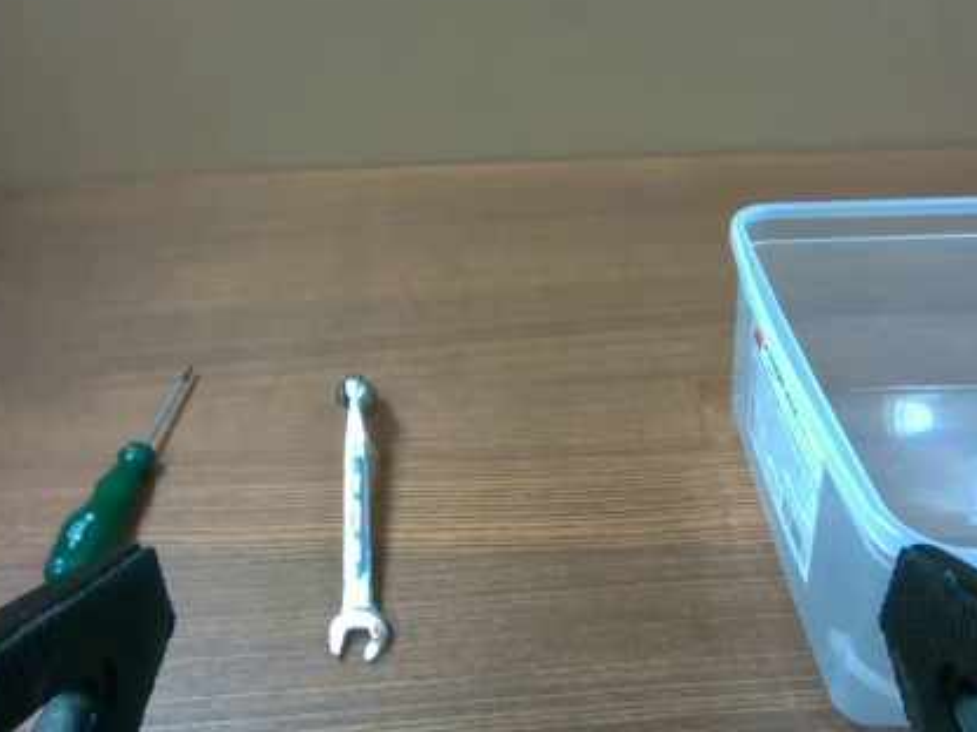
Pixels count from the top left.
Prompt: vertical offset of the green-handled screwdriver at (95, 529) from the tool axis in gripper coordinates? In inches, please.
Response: 5.3 down

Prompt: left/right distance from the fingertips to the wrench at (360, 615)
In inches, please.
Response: 2.4 to the left

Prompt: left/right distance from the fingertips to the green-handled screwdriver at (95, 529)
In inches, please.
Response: 6.8 to the left

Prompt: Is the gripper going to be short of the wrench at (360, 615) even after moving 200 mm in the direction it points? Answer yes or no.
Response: No

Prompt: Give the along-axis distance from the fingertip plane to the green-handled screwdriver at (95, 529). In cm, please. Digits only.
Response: 15.7

